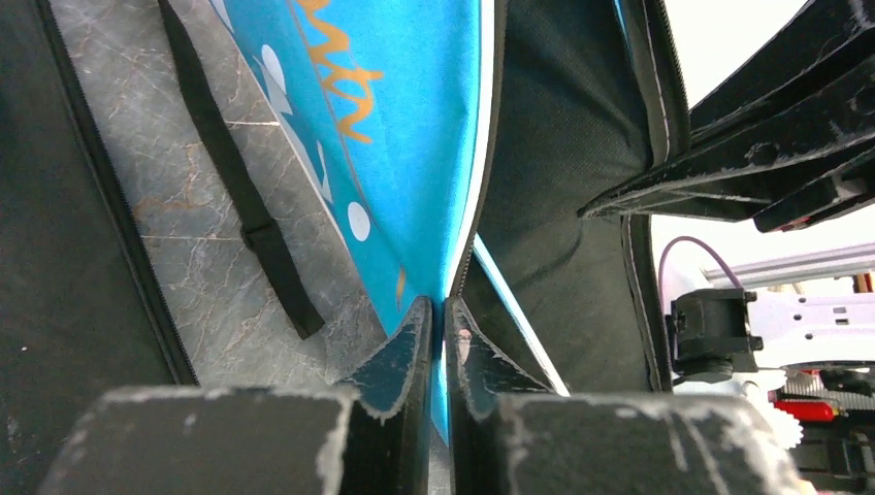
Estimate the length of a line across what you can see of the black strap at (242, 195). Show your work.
Actual size ≈ 20.7 cm
Edge pixels: (165, 30), (309, 336)
Size in pixels = √((309 - 165)² + (336 - 30)²) = 338 px
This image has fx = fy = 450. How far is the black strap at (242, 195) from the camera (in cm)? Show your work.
Depth = focal length · actual size / size in pixels = 450 · 20.7 / 338 = 27.6 cm
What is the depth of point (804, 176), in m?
0.173
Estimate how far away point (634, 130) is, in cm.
18.6
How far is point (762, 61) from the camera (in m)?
0.160
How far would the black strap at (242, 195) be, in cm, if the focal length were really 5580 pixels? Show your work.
Depth = focal length · actual size / size in pixels = 5580 · 20.7 / 338 = 341.7 cm
